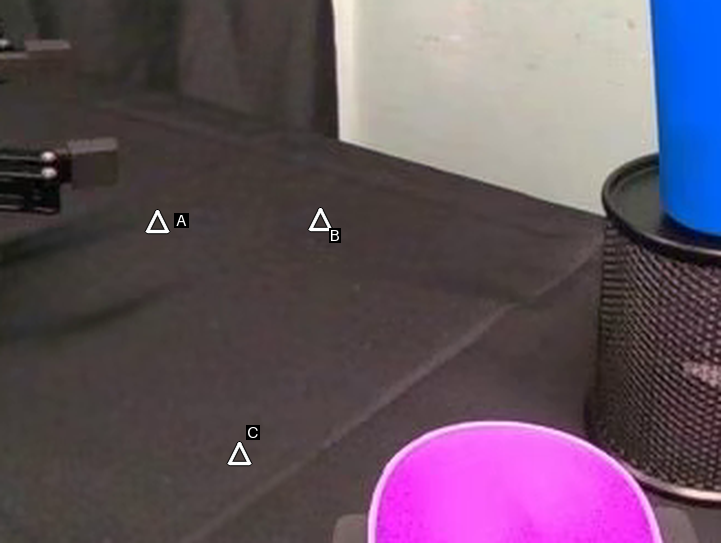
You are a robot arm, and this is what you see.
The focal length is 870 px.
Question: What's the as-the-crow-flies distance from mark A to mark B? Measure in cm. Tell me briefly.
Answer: About 9.7 centimetres apart.

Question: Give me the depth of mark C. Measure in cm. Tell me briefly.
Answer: Depth: 33.1 centimetres.

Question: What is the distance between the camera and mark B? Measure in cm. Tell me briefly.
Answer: 52.4 centimetres.

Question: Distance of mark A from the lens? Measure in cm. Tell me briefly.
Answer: It's roughly 53.1 centimetres from the lens.

